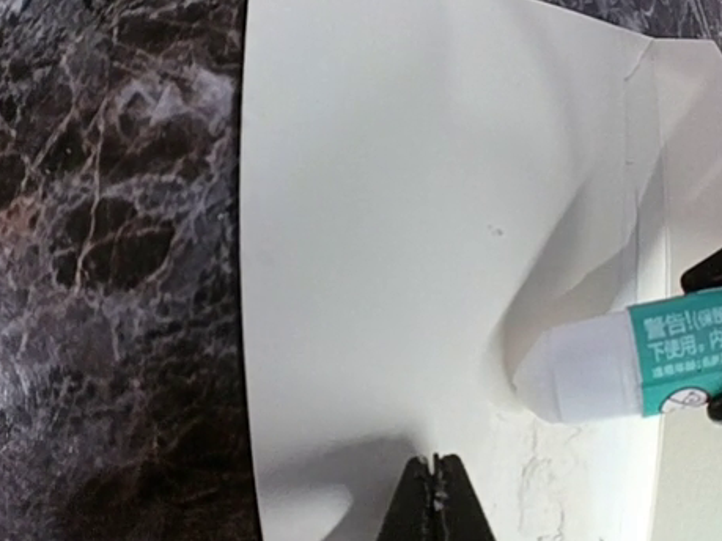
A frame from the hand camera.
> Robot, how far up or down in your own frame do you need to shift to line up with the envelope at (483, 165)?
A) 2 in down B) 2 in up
B
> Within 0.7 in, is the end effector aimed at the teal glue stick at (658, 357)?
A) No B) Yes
A
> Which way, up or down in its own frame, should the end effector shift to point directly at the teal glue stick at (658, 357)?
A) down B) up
B
